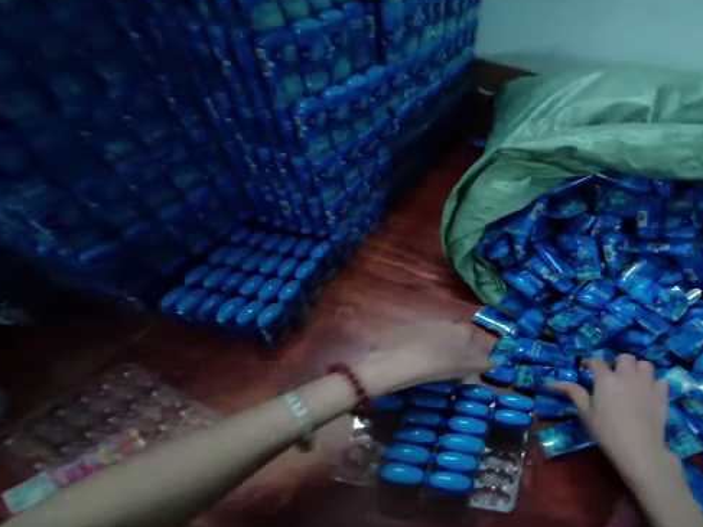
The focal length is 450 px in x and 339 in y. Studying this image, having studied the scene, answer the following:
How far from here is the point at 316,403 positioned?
0.333m

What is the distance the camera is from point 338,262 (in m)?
0.624

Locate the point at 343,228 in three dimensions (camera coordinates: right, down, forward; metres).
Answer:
(-0.005, -0.056, 0.591)

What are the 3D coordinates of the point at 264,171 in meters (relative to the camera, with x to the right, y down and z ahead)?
(-0.084, -0.130, 0.538)

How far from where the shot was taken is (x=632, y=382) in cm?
35.6

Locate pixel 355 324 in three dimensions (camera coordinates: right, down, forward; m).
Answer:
(0.008, 0.097, 0.572)

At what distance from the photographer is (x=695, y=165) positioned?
0.369m

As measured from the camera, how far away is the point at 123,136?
465mm

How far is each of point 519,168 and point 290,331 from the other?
34.8 centimetres

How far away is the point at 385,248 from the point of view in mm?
671

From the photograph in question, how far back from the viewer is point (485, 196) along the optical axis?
482mm

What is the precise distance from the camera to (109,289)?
0.544m

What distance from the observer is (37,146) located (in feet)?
1.348

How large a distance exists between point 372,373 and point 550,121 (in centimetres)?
42.4

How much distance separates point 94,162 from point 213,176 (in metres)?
0.153
